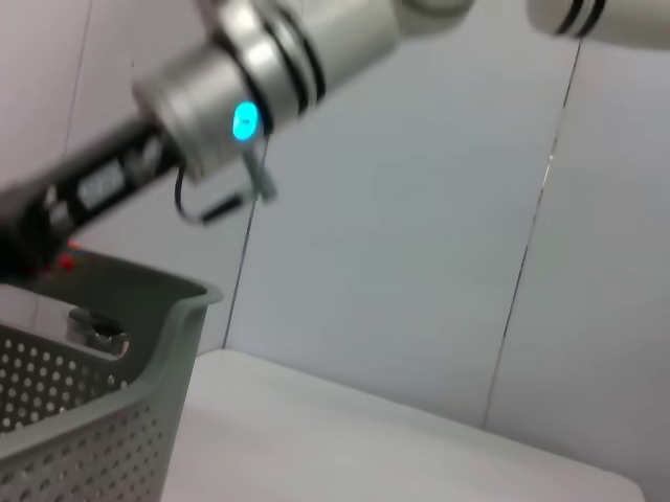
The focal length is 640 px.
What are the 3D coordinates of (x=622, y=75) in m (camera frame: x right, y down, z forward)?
(0.374, -0.230, 0.822)

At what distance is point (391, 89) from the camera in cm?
89.0

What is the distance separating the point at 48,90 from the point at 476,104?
54.4 centimetres

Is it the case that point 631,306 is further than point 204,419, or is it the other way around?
point 631,306

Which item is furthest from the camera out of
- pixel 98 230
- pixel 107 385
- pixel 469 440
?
pixel 469 440

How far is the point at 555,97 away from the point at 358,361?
0.446 meters

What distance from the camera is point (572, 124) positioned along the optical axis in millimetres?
837

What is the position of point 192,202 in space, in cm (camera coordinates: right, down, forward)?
(-17.0, -6.7, 79.5)

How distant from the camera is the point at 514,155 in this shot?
2.805 ft

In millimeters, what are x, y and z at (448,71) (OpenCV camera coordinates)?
(163, -251, 871)

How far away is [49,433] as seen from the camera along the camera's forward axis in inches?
8.89

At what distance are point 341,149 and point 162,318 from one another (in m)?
0.571

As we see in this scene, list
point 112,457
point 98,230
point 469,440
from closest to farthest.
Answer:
point 112,457, point 98,230, point 469,440

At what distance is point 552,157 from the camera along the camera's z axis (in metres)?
0.844

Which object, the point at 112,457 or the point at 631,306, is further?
the point at 631,306

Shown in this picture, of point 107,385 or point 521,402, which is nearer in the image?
point 107,385

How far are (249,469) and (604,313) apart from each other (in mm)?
512

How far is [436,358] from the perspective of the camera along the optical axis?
890 millimetres

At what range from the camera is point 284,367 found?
931mm

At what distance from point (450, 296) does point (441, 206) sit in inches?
4.93

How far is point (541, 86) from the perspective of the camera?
33.23 inches

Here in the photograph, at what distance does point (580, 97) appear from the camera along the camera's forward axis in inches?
32.83

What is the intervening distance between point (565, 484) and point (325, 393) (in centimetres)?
31.1
